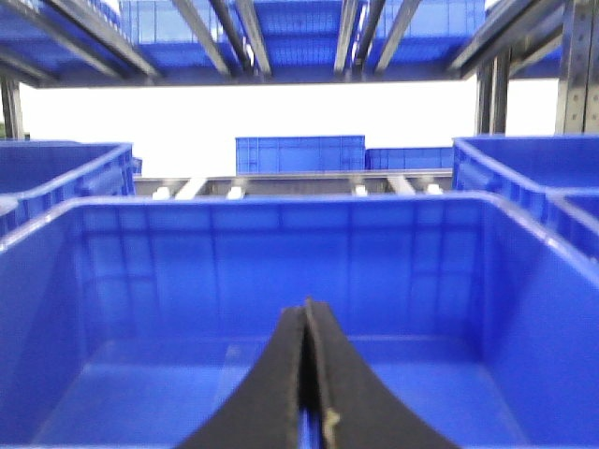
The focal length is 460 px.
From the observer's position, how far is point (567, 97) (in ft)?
4.135

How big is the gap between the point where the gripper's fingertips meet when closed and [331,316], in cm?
1.5

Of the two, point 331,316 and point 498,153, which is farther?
point 498,153

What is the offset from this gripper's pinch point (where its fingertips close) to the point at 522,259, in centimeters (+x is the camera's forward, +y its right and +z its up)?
(26.7, 18.4, -0.6)

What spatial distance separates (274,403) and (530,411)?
376mm

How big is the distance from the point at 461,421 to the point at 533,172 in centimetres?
52.9

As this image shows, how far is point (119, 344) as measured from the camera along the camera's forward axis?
19.82 inches

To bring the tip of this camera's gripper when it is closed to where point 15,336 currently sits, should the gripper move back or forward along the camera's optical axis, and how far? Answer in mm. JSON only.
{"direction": "forward", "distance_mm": 244}

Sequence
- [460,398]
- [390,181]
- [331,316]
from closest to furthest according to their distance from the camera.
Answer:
[331,316] < [460,398] < [390,181]

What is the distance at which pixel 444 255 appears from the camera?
47.4cm

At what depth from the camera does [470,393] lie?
1.404 feet

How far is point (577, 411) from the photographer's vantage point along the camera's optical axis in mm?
309

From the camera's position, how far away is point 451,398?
0.423 metres

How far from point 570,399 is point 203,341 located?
0.345 m

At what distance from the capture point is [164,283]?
1.603 feet

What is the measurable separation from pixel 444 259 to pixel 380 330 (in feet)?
0.341

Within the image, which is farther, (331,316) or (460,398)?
(460,398)

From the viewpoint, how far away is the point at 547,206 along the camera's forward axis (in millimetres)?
452

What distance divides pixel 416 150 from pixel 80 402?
5.512ft

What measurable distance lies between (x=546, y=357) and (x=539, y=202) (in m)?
0.188

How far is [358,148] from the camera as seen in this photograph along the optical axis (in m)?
1.538

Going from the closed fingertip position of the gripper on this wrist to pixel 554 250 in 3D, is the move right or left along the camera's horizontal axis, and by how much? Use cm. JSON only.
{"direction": "right", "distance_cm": 18.5}

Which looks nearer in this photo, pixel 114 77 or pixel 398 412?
pixel 398 412

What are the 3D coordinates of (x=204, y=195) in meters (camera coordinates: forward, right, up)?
(1.109, -0.222, 0.045)

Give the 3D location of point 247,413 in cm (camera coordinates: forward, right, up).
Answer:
(7.0, -0.7, -3.0)

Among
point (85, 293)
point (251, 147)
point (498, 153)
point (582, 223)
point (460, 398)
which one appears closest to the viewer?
point (582, 223)

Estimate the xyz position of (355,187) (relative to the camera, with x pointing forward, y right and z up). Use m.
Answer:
(1.157, 0.147, 0.066)
